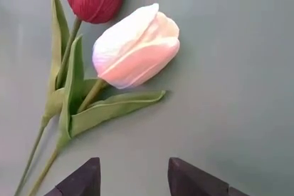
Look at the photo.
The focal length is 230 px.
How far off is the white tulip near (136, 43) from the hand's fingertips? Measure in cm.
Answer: about 5.8 cm
